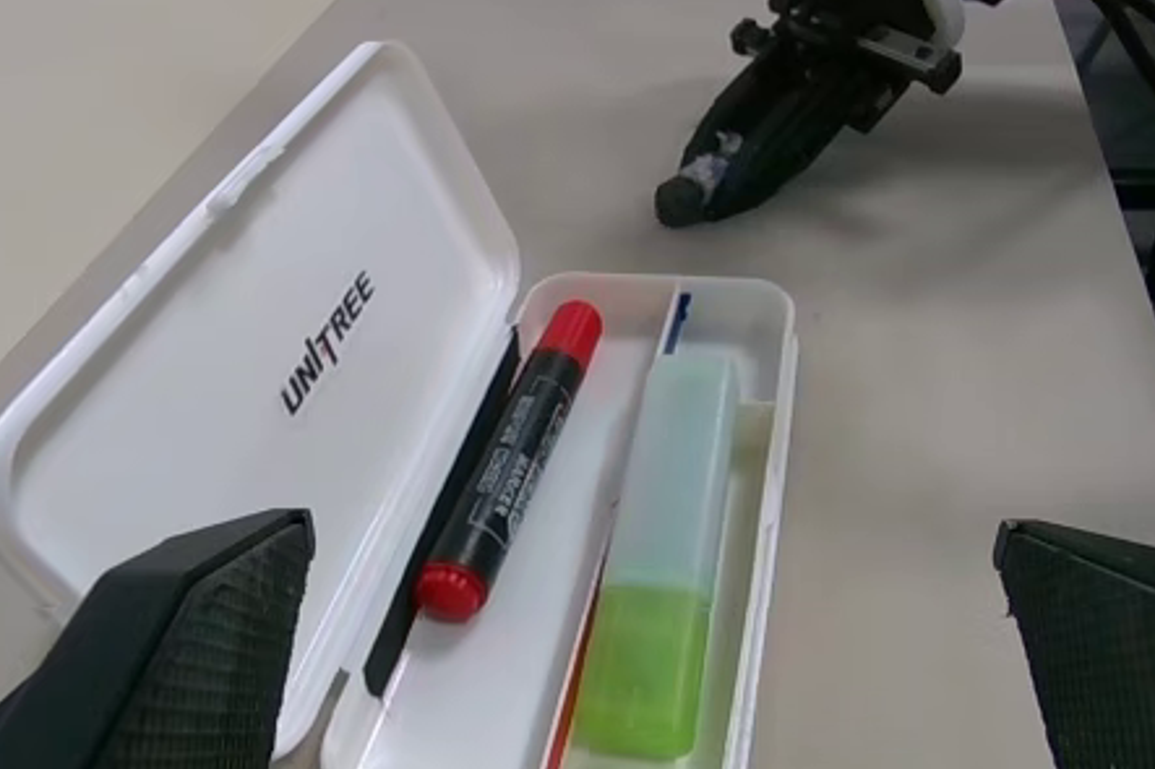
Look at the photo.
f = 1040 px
Operator: Confirm or deny: the stubby lime-green highlighter at <645, 663> is wider than 1.3 cm.
Robot: Yes.
